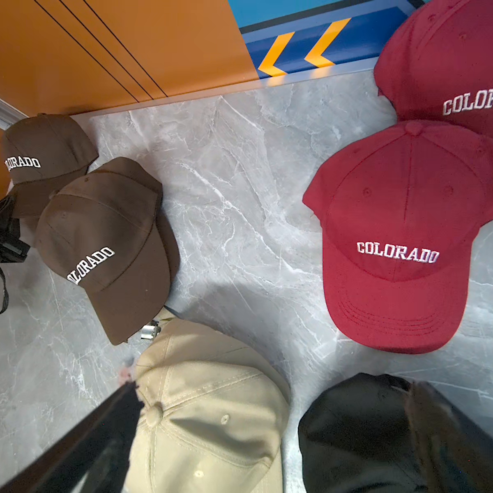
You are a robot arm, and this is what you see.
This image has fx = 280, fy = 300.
A robot computes the horizontal offset from the beige cap at [215, 396] to the brown cap at [106, 240] in image pixels, with x increasing rightward. Is that offset negative or positive? -> negative
If the image is revealed gradually from the bottom up, which of the beige cap at [215, 396] or the brown cap at [106, 240] appears last? -> the brown cap
If someone wrongly assumed the beige cap at [215, 396] and the brown cap at [106, 240] were equally far from the camera, would they underestimate or overestimate how big the brown cap at [106, 240] is compared with the beige cap at [215, 396]? -> underestimate
With focus locked on the brown cap at [106, 240], does the beige cap at [215, 396] sit behind the focus or in front of the focus? -> in front of the focus
The arm nudges the brown cap at [106, 240] directly toward the beige cap at [215, 396]. In which image direction does the brown cap at [106, 240] move, right or left? -> right
